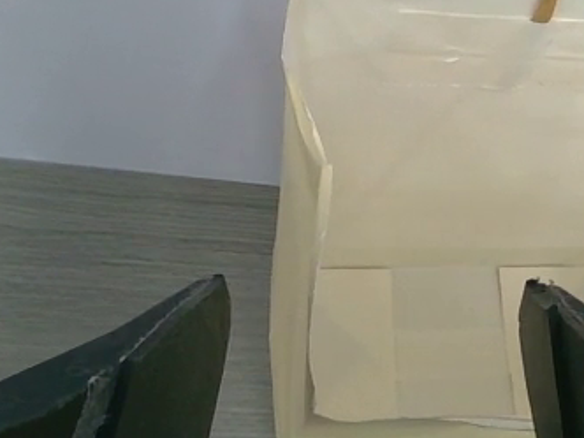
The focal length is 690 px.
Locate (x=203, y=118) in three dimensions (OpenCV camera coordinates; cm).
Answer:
(-4.6, -5.3, 37.2)

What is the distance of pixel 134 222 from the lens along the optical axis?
17.31 inches

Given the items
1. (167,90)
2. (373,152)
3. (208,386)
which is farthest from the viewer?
(167,90)

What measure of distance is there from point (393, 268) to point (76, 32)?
0.750ft

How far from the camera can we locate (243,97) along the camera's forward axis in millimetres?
346

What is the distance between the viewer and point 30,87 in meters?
0.358

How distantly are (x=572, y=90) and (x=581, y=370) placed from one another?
0.161 metres

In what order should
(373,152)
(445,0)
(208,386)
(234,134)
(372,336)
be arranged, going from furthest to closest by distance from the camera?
(372,336)
(234,134)
(373,152)
(445,0)
(208,386)

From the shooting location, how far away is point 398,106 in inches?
9.78

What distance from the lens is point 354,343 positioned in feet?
1.369

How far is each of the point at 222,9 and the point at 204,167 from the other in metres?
0.167

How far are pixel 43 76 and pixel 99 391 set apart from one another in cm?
28.8

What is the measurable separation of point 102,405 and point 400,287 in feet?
1.162

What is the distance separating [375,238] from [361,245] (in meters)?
0.013

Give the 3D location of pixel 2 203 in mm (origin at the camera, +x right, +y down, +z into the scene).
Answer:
(-172, -9, 440)

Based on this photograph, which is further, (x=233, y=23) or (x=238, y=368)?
(x=238, y=368)

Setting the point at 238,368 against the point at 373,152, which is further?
the point at 238,368

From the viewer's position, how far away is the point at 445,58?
8.63 inches

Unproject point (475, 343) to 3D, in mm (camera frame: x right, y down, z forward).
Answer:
(115, 78, 421)

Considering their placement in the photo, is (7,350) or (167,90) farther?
(7,350)

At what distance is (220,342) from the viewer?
14.5cm

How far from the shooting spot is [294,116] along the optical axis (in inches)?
6.60

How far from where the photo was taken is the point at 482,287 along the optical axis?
1.419 ft
